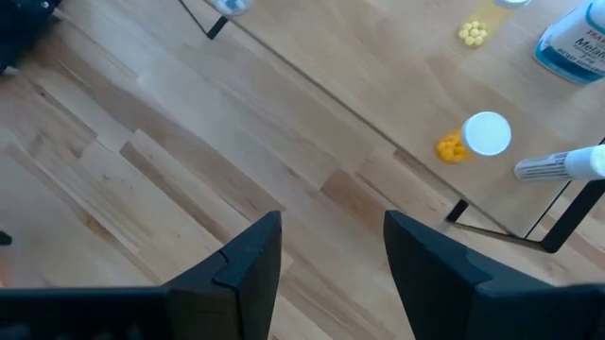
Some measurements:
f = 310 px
Checking: how far is the shelf near (397,66) from my camera right now? Write numbers in words.
Twenty-five centimetres.
Checking: how far is the white cap near (477,137) from my camera right now? Write numbers in words.
Eighteen centimetres.
Checking: how far is the blue-labelled bottle near (577,42) from my camera right now? Write numbers in words.
Twenty centimetres.
Checking: how far is point (574,249) from my camera right now? Write numbers in words.
Thirty-seven centimetres.
